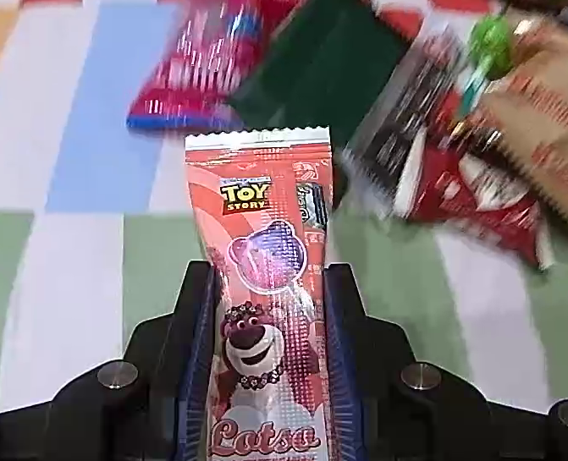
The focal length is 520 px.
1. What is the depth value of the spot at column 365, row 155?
About 17 centimeters.
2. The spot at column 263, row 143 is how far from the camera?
The camera is 14 centimeters from the spot at column 263, row 143.
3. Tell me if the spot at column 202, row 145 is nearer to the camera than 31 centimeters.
yes
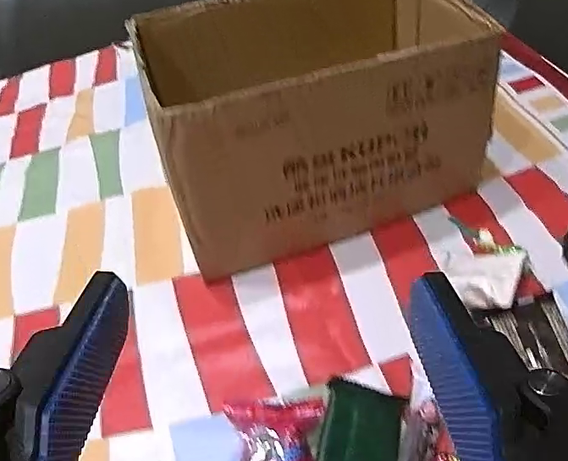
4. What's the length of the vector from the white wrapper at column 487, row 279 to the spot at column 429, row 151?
I'd say 10 centimeters.
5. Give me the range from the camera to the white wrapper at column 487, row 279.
It's roughly 31 centimeters from the lens.
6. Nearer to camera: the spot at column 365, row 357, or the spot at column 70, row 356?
The closer one is the spot at column 70, row 356.
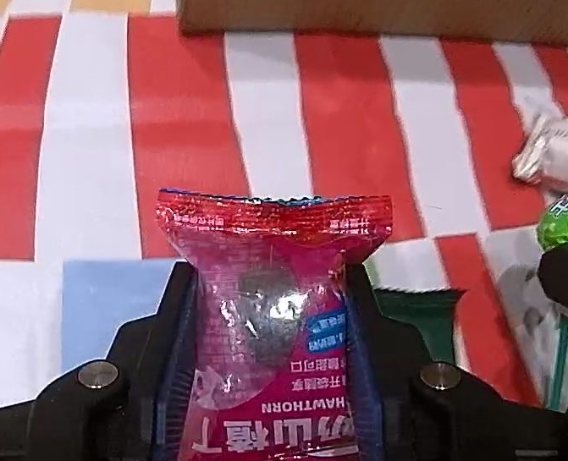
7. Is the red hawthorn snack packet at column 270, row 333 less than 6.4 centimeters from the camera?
no
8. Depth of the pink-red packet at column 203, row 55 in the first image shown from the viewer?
18 centimeters.
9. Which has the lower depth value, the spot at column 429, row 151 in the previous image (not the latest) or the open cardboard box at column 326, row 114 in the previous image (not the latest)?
The open cardboard box at column 326, row 114 in the previous image (not the latest) is the nearer one.
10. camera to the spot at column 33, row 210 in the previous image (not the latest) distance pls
It's 45 centimeters away.
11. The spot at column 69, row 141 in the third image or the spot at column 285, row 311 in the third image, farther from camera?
The spot at column 69, row 141 in the third image is the farther one.
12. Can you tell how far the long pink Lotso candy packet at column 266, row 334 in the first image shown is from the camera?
Around 11 centimeters.
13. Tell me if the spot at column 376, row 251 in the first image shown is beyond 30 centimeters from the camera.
no
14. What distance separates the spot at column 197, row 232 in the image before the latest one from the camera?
34 centimeters, roughly.
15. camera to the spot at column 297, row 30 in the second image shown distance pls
Around 41 centimeters.
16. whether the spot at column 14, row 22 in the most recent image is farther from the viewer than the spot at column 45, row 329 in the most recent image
yes
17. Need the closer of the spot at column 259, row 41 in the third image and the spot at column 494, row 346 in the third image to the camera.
It looks like the spot at column 494, row 346 in the third image is nearer.
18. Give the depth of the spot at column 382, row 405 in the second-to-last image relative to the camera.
Approximately 28 centimeters.
